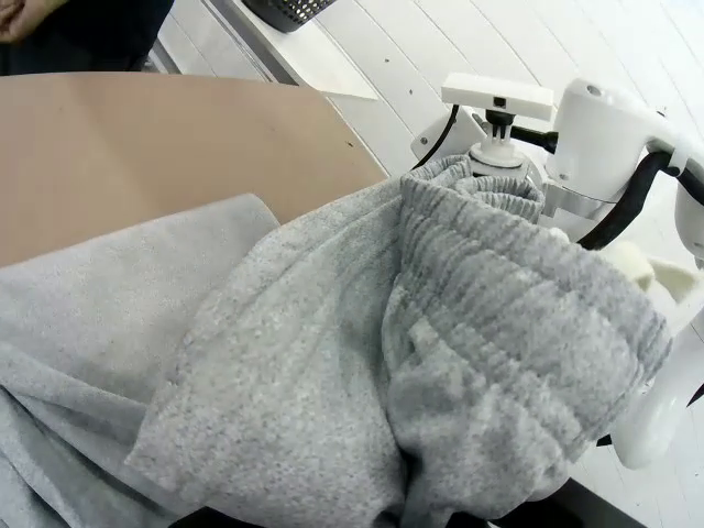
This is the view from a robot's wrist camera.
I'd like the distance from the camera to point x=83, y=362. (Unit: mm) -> Looks like 169 mm.
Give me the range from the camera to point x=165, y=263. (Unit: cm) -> About 24.8 cm from the camera.
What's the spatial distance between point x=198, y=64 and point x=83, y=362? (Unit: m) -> Looks like 1.884 m.
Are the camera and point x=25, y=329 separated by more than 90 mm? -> Yes
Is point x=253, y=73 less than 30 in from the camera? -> No
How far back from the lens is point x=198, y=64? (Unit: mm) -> I'd estimate 1631 mm.
